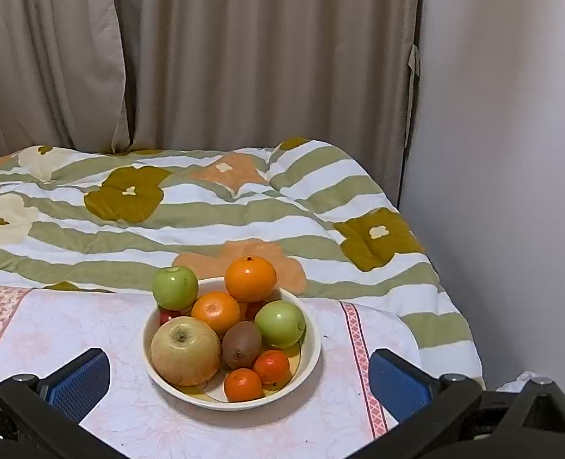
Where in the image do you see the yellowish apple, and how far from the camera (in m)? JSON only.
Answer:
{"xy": [185, 351], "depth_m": 0.368}

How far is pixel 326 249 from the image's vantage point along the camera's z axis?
92.3 cm

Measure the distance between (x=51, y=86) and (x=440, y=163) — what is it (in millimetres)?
1399

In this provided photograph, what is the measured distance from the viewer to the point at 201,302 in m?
0.45

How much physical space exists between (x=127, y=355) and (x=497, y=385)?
898 mm

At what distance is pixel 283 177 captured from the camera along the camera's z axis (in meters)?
1.26

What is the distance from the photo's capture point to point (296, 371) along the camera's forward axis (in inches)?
16.34

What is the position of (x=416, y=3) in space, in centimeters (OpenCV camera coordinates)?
(48.8, -79.5, 121.6)

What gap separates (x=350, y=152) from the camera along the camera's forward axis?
5.093ft

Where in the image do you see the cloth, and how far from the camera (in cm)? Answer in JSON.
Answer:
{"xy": [66, 324], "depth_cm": 45.0}

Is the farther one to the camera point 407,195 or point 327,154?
point 407,195

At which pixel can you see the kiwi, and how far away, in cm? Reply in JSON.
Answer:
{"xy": [241, 345], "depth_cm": 38.7}

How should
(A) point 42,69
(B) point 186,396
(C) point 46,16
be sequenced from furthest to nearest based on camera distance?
(A) point 42,69
(C) point 46,16
(B) point 186,396

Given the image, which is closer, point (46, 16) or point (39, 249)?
point (39, 249)

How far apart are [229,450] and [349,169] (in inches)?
37.87

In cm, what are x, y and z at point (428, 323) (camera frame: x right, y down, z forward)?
(27.4, 16.8, 70.6)

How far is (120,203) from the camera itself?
1.05m

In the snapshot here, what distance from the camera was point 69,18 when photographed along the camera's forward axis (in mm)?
1085

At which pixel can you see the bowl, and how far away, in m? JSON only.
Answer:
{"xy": [312, 351], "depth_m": 0.417}

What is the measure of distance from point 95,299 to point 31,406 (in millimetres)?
479

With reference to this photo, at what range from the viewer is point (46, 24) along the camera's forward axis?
1117 millimetres
